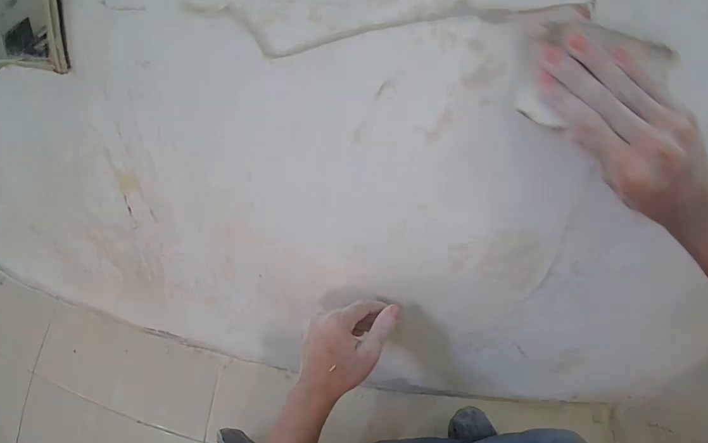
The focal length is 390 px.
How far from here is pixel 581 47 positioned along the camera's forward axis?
7.06 inches

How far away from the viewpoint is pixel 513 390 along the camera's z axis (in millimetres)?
598

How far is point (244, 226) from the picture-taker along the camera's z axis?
36.9 cm

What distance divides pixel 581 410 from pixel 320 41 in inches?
32.85

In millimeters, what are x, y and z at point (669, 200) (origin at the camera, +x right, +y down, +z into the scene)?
(189, -18, 179)

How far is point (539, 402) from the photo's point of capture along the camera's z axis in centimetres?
64.6

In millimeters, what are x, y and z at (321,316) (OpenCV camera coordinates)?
(-35, 94, 386)

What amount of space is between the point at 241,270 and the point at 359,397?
1.128 ft

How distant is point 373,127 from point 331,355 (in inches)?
8.55

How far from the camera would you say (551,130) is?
22.6 centimetres

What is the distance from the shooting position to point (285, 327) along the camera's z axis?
21.09 inches

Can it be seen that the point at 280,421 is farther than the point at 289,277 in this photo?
No

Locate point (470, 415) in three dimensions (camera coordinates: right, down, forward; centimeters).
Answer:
(17.5, 30.8, 54.3)

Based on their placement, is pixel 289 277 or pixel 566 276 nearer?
pixel 566 276

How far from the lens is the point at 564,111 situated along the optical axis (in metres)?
0.201

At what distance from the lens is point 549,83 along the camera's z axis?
0.201 meters

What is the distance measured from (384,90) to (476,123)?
0.210ft

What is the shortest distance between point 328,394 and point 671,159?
34.7 cm

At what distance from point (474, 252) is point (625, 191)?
0.170 meters

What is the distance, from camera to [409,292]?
16.21 inches
